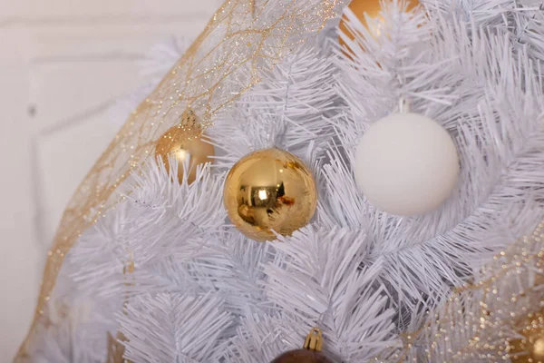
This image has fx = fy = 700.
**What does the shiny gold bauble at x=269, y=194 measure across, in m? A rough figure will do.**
0.06 m.

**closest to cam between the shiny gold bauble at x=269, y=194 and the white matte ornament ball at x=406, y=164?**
The white matte ornament ball.

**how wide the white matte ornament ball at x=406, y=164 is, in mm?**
61 mm.

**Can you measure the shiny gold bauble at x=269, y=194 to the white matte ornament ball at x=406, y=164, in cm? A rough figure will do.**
10 cm.

